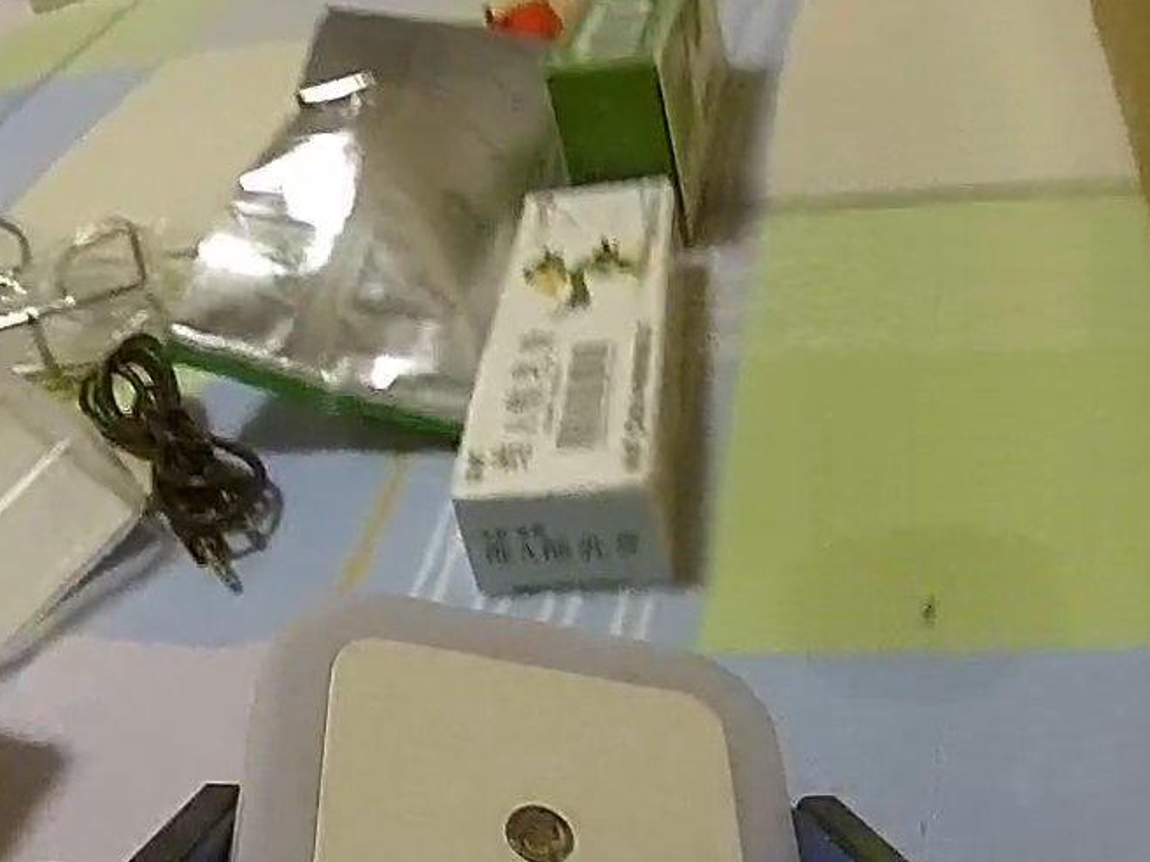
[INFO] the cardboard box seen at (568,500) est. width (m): 0.041
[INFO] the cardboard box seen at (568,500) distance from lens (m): 0.247
